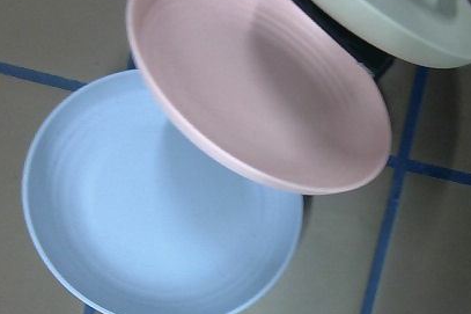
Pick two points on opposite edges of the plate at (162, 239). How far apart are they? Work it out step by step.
Actual size ≈ 19.8 cm
Opposite edges: (38, 131), (257, 299)
Apparent size = √((257 - 38)² + (299 - 131)²) = 276 px
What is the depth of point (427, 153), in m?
0.464
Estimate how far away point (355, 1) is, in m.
0.281
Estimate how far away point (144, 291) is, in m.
0.410
